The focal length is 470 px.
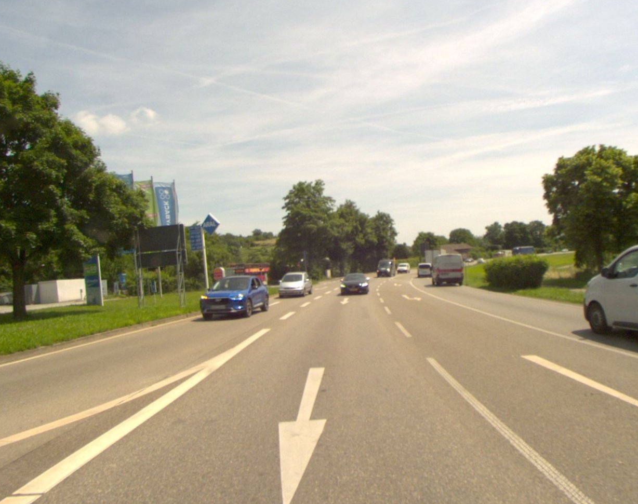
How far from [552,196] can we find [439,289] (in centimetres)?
1032

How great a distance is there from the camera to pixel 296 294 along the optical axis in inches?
1246

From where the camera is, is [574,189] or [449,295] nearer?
[449,295]

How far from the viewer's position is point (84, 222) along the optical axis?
72.5 feet

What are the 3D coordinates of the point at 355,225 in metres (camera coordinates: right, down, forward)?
(6.28, -4.19, 78.65)

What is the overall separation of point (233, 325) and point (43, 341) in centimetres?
585

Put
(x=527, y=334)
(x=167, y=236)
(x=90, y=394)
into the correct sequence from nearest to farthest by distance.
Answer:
1. (x=90, y=394)
2. (x=527, y=334)
3. (x=167, y=236)

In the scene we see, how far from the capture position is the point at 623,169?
2843 cm

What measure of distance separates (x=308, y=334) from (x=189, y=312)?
9060mm

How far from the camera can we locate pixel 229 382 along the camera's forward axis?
7.69 meters

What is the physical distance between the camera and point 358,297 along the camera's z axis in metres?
28.1

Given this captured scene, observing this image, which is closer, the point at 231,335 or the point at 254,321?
the point at 231,335

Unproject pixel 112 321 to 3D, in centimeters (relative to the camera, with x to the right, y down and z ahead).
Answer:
(-766, 264, 1784)

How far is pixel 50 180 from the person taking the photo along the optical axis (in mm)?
20241

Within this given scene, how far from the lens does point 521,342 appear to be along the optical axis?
10.0 metres

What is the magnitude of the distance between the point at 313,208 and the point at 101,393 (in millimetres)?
60161

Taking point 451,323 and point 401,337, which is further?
point 451,323

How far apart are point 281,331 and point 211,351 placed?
3.27 meters

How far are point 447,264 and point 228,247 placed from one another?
4489cm

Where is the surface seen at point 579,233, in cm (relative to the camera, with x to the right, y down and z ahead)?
(1611, -110, 2871)

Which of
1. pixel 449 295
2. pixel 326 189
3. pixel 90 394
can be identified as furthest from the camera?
pixel 326 189

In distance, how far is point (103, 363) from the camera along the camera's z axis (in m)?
10.5

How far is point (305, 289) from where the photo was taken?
32047 mm
